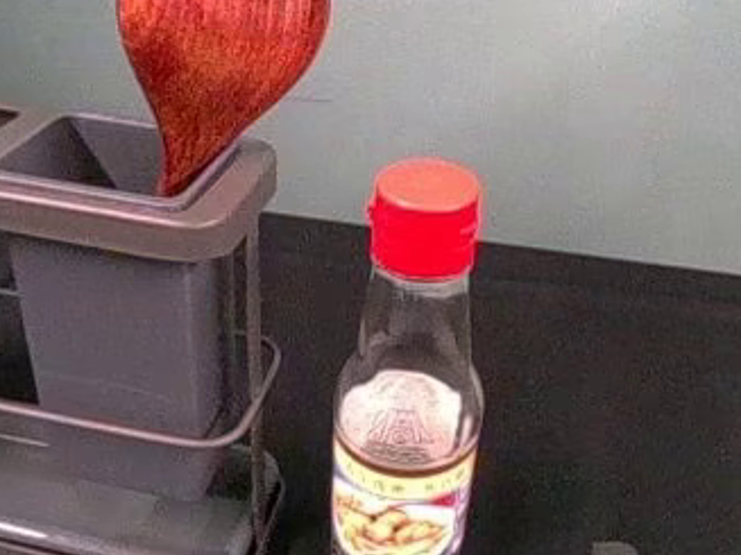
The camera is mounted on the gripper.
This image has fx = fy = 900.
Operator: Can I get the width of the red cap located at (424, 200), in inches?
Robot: 1.1
